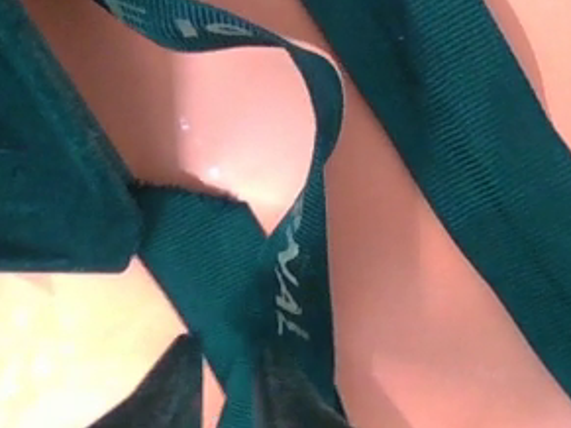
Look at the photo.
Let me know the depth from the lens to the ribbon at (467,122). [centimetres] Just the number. 14.2
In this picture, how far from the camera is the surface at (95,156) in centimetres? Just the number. 13.0
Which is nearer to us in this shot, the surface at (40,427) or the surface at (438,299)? surface at (438,299)
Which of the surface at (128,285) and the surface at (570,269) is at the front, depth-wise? surface at (570,269)
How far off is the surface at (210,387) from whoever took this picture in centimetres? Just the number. 16.7
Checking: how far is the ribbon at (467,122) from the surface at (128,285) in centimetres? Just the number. 8.4
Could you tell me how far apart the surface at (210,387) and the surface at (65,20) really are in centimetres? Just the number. 8.3
